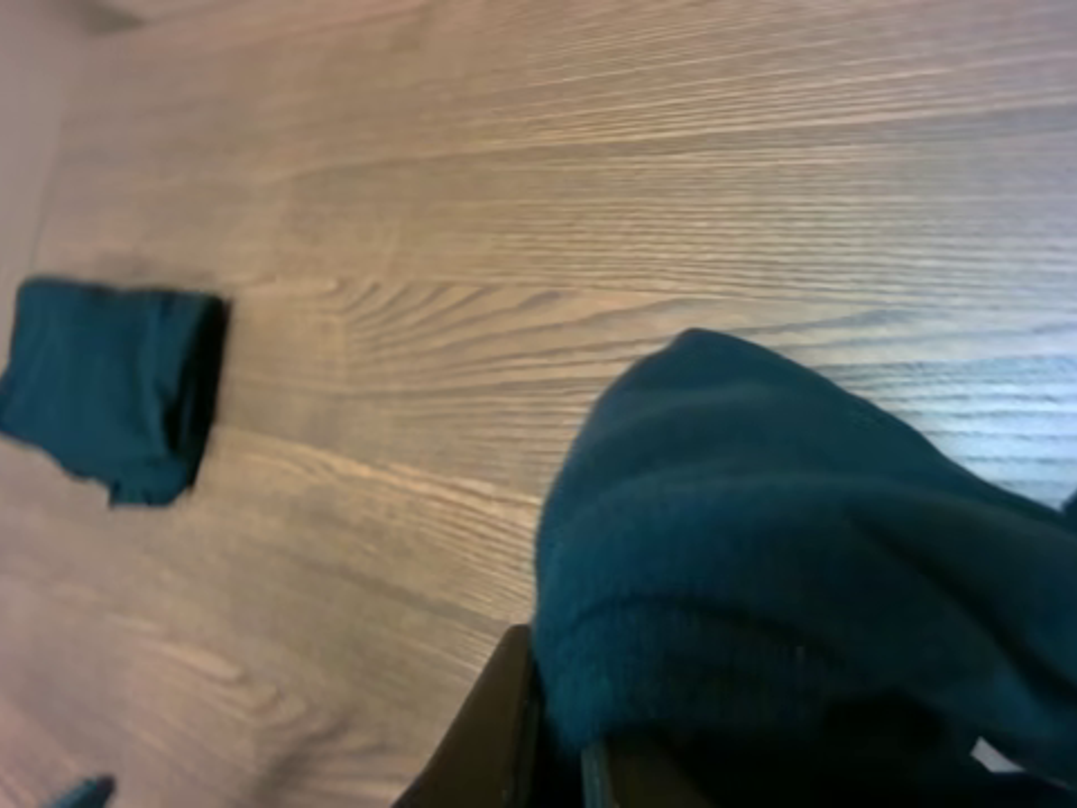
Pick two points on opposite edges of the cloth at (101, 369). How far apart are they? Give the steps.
Physical size ≈ 15.3 cm
Opposite edges: (84, 476), (114, 290)
Size in the image = √((114 - 84)² + (476 - 290)²) = 188 px
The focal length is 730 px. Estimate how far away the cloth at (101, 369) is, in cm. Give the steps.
Depth = focal length · physical size / size in the image = 730 · 15.3 / 188 = 59.4 cm
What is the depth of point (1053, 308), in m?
0.306
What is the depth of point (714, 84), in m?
0.403
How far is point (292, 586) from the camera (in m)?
0.499
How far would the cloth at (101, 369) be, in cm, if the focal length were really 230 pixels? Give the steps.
Depth = focal length · physical size / size in the image = 230 · 15.3 / 188 = 18.7 cm
